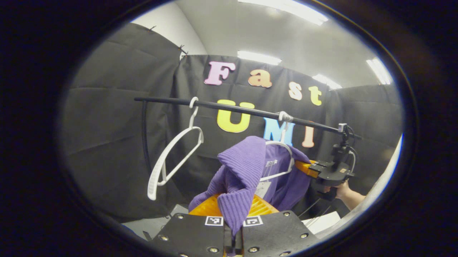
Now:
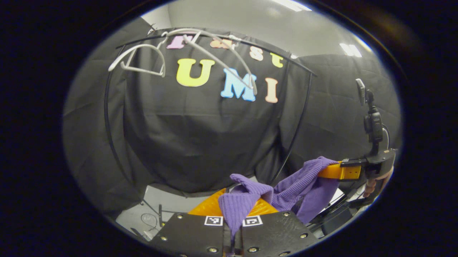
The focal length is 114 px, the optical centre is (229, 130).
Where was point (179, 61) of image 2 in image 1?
[219, 102]
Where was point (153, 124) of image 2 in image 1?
[193, 162]
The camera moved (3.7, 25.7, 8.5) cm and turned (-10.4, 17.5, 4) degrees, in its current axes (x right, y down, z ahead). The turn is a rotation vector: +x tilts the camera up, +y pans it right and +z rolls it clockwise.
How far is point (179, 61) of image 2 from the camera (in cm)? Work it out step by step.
Same point in image 1: (219, 102)
Lens distortion: too large to triangulate
Depth by eye ≈ 76.1 cm
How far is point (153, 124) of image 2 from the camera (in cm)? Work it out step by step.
Same point in image 1: (193, 162)
Lens distortion: too large to triangulate
Depth by eye ≈ 81.4 cm
